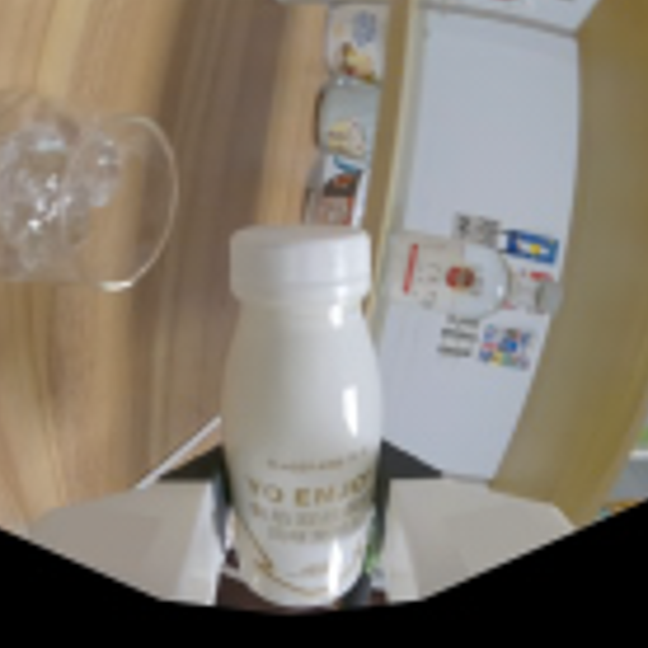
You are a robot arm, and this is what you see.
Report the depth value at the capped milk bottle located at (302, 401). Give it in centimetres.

9.5 centimeters

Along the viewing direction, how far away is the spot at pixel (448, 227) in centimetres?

190.1 centimeters

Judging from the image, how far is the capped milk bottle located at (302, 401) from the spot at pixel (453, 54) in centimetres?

215.8 centimeters

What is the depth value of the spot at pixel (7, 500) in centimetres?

16.9 centimeters

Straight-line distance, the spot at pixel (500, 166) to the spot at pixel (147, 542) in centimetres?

207.0 centimeters

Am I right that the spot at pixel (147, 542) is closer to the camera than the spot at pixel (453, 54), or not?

Yes

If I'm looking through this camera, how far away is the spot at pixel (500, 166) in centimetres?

176.3 centimeters

